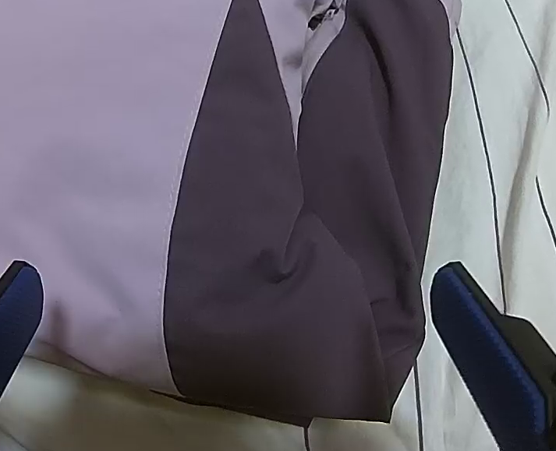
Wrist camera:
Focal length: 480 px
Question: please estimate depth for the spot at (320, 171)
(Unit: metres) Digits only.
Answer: 0.191

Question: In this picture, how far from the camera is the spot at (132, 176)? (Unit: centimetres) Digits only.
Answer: 14.9

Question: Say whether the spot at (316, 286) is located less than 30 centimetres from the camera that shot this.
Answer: yes

